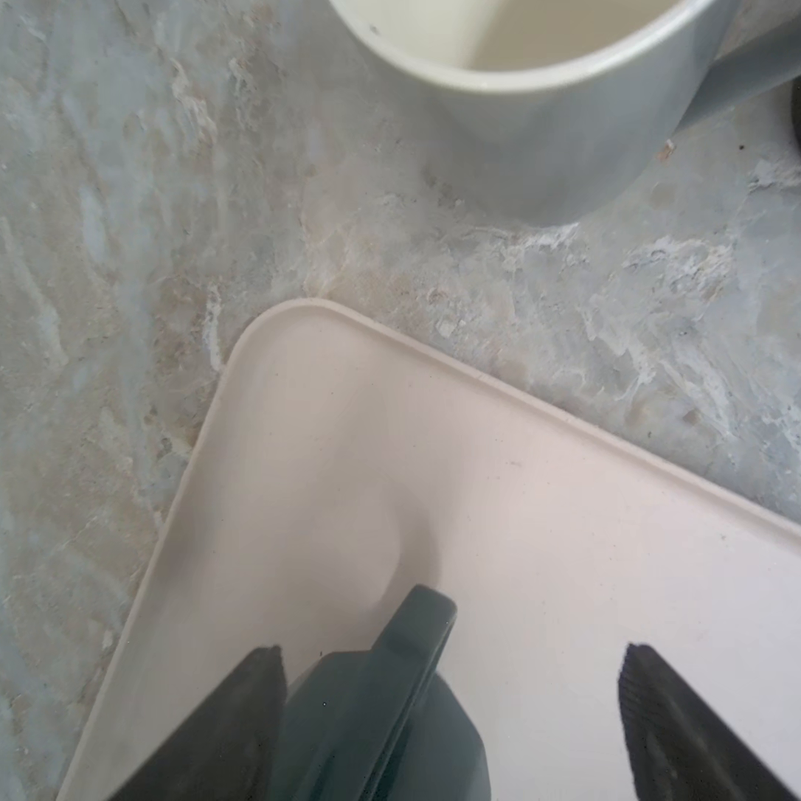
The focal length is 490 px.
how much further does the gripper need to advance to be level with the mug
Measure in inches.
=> 1.2 inches
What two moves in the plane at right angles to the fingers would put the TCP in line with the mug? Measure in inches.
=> 0.8 inches to the right, 3.6 inches up
